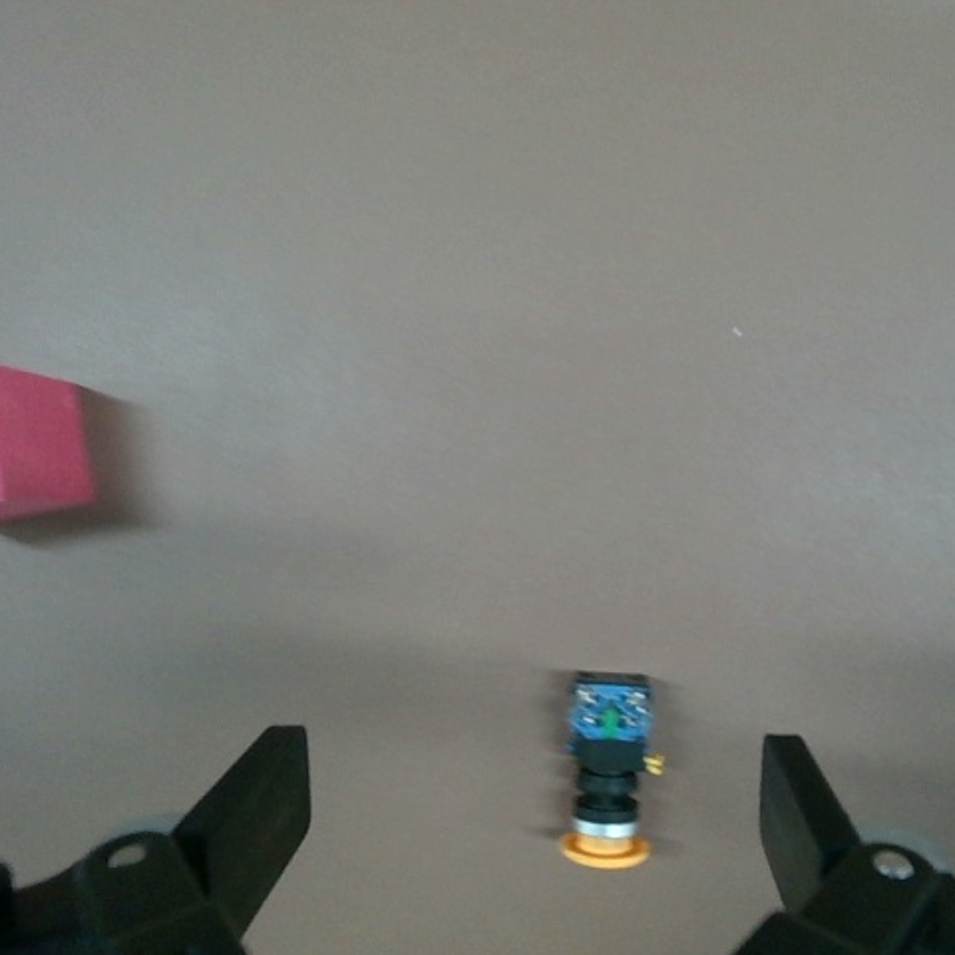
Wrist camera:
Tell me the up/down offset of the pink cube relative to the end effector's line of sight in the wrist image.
Up by 61 mm

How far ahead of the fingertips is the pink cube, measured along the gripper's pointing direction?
161 mm

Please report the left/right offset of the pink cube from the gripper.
Left by 229 mm

